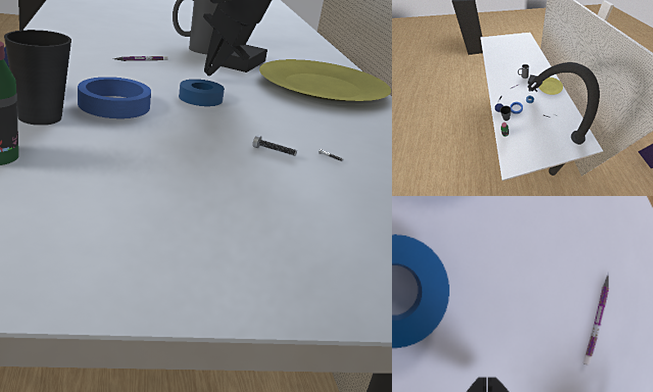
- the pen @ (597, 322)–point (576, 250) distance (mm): 76
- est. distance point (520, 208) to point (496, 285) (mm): 64
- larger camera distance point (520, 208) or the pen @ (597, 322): pen @ (597, 322)
